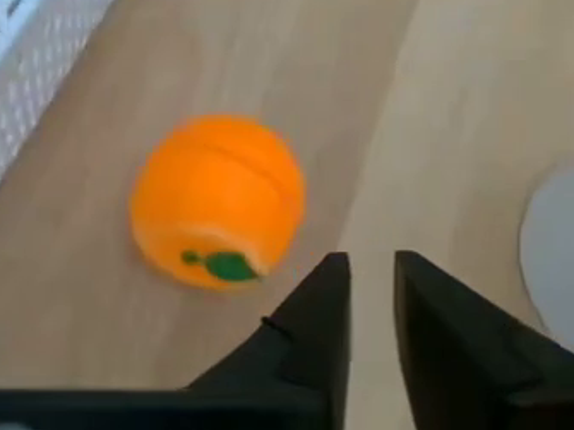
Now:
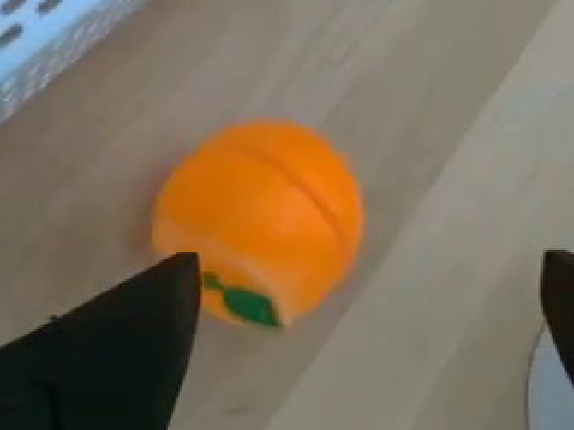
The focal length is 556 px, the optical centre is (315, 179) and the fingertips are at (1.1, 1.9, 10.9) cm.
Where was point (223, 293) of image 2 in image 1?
[204, 264]
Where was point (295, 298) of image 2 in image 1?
[264, 250]
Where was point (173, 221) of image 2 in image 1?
[146, 219]
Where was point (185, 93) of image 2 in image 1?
[137, 120]
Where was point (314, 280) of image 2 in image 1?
[274, 230]
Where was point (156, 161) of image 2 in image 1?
[130, 181]
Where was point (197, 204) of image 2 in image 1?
[161, 195]
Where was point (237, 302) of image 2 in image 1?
[218, 268]
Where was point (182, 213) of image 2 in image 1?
[150, 210]
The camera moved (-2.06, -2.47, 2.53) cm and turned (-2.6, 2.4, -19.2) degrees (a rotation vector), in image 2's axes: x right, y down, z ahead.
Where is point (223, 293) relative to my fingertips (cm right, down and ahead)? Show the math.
Same point in image 1: (204, 264)
Lens distortion: small
Without the rotation = (204, 264) rotated by (2.6, -2.4, 19.2) degrees = (163, 194)
Disparity in y = 194 − 293 = -99 px
Pixels from centre = 194 − 179 = 15 px
Depth = (focal length × move down − pixels from centre × move ahead) ÷ disparity = (556 × (-2.47) − 15 × 2.53) ÷ (-99) = (-1373.32 − 37.95) ÷ (-99) = -1411.27 ÷ (-99) = 14.3 cm
Right of the camera = (x − centre x) × depth ÷ focal length = (223 − 315) × 14.3 ÷ 556 = -2.4 cm
Down from the camera = (y − centre y) × depth ÷ focal length = (293 − 179) × 14.3 ÷ 556 = 2.9 cm
From the fingertips = (right, down, depth) − fingertips = (-2.4, 2.9, 14.3) − (1.1, 1.9, 10.9) = (-3.5, 1.0, 3.4) cm
Between the fingers? no
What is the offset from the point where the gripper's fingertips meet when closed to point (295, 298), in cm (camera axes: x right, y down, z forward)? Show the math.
Same point in image 1: (264, 250)
Lens distortion: small
Without the rotation = (264, 250) rotated by (2.6, -2.4, 19.2) degrees = (225, 201)
Disparity in y = 201 − 298 = -97 px
Pixels from centre = 201 − 179 = 22 px
Depth = (focal length × move down − pixels from centre × move ahead) ÷ disparity = (556 × (-2.47) − 22 × 2.53) ÷ (-97) = (-1373.32 − 55.66) ÷ (-97) = -1428.98 ÷ (-97) = 14.7 cm
Right of the camera = (x − centre x) × depth ÷ focal length = (295 − 315) × 14.7 ÷ 556 = -0.5 cm
Down from the camera = (y − centre y) × depth ÷ focal length = (298 − 179) × 14.7 ÷ 556 = 3.1 cm
From the fingertips = (right, down, depth) − fingertips = (-0.5, 3.1, 14.7) − (1.1, 1.9, 10.9) = (-1.6, 1.2, 3.8) cm
Between the fingers? no
